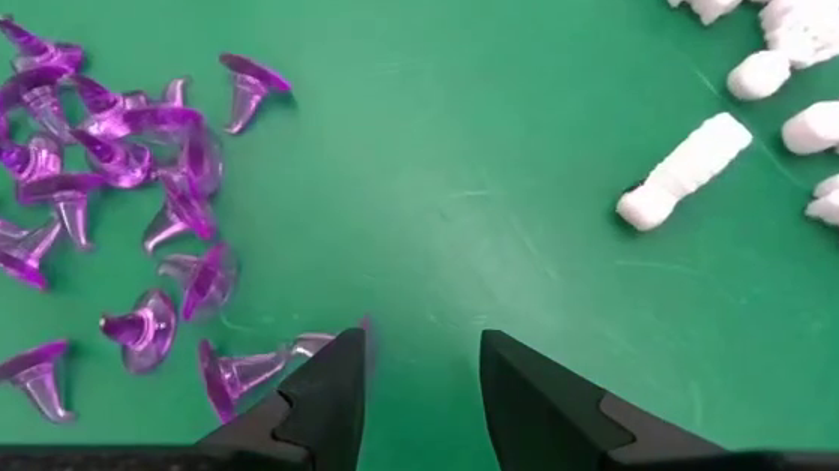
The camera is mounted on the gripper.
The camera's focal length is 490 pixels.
Laterally, the purple trinkets at [69, 189] lies away from the gripper tips by 0.10 metres left.
The purple trinkets at [69, 189] has a depth from the camera of 0.15 metres.
